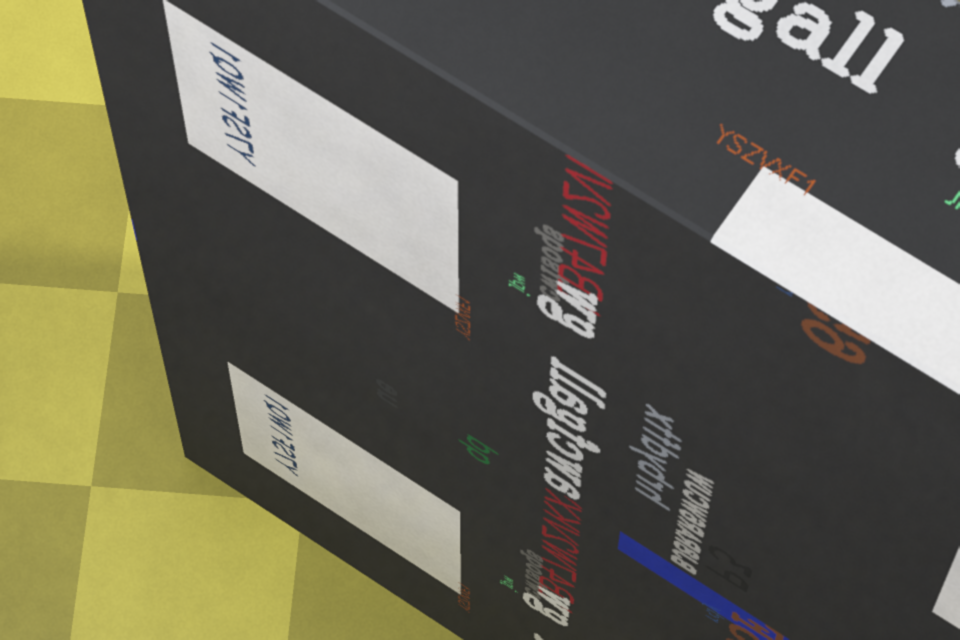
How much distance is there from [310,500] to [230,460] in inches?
0.97

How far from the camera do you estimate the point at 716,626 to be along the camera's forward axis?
2.061 ft

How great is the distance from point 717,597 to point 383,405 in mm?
78

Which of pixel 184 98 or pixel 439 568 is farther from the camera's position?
pixel 439 568

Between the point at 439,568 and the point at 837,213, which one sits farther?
the point at 439,568

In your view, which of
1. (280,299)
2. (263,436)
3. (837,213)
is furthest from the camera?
(263,436)

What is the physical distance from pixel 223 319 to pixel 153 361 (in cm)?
11.9

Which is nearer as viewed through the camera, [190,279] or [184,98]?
[184,98]

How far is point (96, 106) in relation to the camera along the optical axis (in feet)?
2.63

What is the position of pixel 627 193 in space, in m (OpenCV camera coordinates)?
(0.022, -0.019, 0.488)

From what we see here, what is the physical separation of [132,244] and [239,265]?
16.6cm

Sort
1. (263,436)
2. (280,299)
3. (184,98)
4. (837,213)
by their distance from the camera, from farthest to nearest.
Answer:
1. (263,436)
2. (280,299)
3. (184,98)
4. (837,213)

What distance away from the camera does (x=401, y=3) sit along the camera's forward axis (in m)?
0.50

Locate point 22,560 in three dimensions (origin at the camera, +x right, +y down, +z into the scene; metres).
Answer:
(-0.106, 0.056, 0.755)

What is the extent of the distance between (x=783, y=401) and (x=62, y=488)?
0.29 metres

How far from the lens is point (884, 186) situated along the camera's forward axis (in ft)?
1.60

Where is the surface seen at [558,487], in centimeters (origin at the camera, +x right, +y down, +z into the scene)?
(1.5, 3.2, 61.8)

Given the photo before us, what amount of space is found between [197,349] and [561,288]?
170 millimetres

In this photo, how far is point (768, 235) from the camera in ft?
1.58

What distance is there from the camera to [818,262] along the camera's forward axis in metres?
0.48

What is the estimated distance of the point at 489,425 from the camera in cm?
61.3

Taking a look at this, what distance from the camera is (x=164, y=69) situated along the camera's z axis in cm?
56.4

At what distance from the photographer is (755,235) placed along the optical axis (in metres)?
0.48
